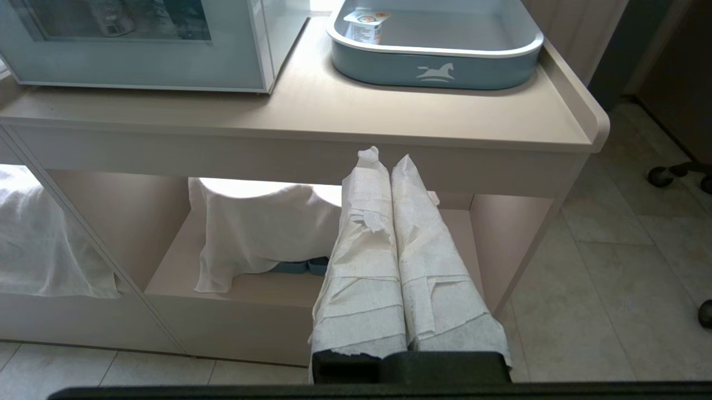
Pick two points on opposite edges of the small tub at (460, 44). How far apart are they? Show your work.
Real size ≈ 31.1 cm
Edge pixels: (333, 44), (542, 44)
Apparent size = 542 - 333 = 209 px
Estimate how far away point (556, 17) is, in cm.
96.3
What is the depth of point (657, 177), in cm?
167.2
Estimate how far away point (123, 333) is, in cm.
101.7
